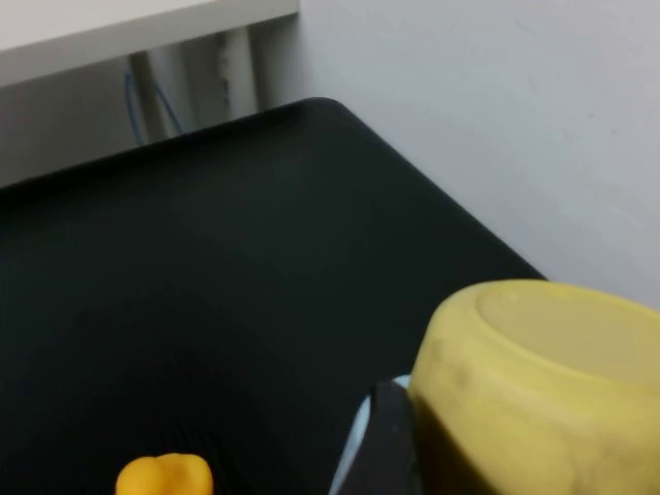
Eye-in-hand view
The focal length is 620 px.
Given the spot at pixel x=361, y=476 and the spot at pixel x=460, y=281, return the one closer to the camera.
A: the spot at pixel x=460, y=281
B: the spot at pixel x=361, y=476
B
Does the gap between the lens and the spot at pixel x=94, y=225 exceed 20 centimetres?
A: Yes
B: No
A
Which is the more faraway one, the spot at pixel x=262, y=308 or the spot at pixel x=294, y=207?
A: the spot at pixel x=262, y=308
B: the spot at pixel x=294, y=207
B
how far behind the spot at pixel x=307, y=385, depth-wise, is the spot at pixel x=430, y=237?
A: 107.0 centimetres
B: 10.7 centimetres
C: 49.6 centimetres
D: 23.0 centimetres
B
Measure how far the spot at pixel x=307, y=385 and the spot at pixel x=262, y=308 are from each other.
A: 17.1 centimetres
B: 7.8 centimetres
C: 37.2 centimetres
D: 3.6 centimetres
B
